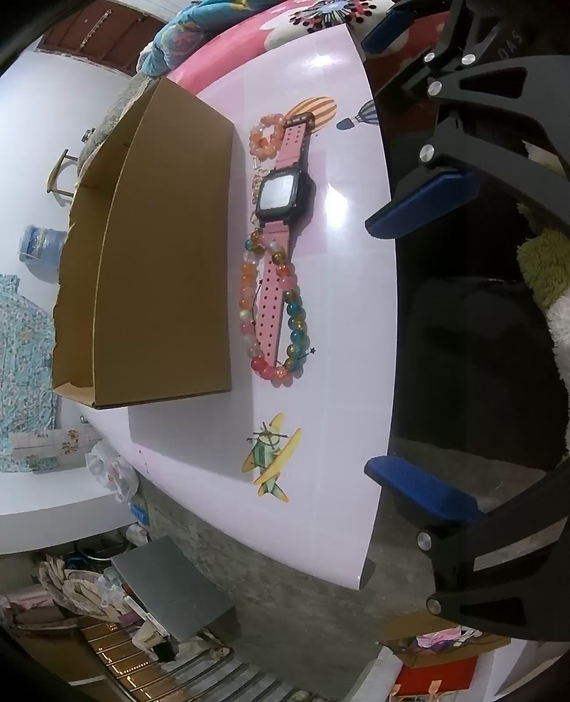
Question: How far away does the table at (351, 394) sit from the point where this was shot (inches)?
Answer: 6.3 inches

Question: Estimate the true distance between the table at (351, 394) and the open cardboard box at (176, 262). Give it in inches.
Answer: 5.8 inches

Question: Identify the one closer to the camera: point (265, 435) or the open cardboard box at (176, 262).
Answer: The open cardboard box at (176, 262)

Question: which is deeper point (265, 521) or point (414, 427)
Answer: Point (265, 521)

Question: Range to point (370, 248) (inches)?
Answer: 6.1 inches

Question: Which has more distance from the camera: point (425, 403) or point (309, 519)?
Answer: Point (309, 519)

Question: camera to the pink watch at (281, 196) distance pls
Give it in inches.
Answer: 6.6 inches

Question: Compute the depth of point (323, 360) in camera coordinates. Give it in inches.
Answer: 6.7 inches

